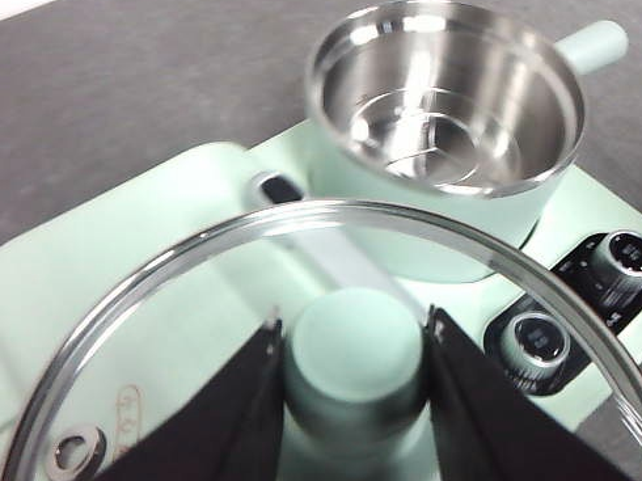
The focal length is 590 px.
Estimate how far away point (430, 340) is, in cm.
11.1
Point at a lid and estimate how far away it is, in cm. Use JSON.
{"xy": [167, 350], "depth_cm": 28.4}
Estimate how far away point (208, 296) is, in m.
0.303
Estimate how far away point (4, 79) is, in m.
0.513
